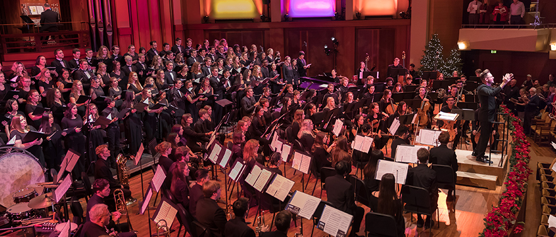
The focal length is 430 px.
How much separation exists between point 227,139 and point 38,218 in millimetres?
5390

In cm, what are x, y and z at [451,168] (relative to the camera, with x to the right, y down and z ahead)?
(240, 69, 599)

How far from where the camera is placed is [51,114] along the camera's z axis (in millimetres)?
7051

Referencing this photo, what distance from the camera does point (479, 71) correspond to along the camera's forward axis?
44.4 feet

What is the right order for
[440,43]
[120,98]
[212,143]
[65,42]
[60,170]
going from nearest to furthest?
[60,170] → [212,143] → [120,98] → [65,42] → [440,43]

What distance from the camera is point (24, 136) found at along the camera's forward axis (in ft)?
21.4

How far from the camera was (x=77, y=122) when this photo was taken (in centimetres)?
728

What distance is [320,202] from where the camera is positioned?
15.3 feet

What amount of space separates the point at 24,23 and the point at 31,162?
1035 cm

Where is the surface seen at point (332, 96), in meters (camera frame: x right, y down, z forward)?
(1.25, -0.51, 9.95)

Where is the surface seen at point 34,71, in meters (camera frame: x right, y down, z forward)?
(-4.70, -0.90, 8.37)

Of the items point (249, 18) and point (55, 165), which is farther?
point (249, 18)

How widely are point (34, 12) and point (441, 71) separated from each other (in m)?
14.2

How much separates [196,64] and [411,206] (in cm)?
655

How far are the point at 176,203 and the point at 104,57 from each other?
5989mm

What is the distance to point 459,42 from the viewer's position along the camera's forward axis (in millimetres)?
15688

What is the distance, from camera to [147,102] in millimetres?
8156

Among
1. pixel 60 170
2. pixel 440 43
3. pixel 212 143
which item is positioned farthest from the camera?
pixel 440 43

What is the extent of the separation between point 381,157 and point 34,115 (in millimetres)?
5412

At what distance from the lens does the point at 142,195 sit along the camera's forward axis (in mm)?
7016

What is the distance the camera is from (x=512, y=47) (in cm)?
1374

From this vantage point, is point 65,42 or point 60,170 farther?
point 65,42

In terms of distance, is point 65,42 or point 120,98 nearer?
point 120,98
